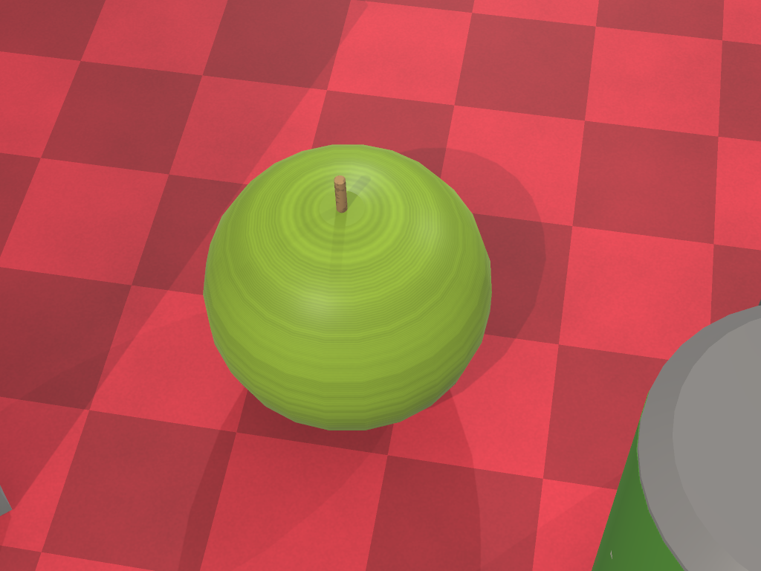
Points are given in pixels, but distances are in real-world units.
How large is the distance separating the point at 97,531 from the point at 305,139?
13.1 centimetres

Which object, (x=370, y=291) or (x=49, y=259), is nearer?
(x=370, y=291)

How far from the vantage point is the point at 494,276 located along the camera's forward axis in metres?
0.35

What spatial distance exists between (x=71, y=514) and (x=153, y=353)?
0.05 metres

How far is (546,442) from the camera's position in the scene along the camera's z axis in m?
0.32

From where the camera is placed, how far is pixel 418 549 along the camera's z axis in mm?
307

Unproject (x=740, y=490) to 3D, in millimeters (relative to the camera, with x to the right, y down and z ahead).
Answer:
(48, 27, 169)

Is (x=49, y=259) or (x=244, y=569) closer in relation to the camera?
(x=244, y=569)

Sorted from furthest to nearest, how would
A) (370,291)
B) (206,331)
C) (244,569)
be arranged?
1. (206,331)
2. (244,569)
3. (370,291)

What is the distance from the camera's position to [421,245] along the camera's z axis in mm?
283

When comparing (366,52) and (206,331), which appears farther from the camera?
(366,52)

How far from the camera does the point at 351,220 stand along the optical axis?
0.924 ft

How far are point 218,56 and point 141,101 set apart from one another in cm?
2.8

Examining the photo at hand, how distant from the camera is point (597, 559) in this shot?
0.22 meters

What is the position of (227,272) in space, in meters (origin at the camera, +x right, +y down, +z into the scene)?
(-0.034, -0.003, 0.289)

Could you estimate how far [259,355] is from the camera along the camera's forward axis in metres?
0.28

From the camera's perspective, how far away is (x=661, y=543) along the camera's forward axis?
171 mm

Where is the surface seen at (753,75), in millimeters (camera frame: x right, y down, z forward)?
(113, -64, 387)

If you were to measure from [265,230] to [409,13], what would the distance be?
0.477 feet

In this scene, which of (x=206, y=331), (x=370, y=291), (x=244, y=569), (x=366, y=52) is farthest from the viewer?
(x=366, y=52)

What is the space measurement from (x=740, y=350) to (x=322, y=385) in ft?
0.40

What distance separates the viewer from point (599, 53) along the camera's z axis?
1.291 ft

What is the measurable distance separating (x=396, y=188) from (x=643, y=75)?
132mm
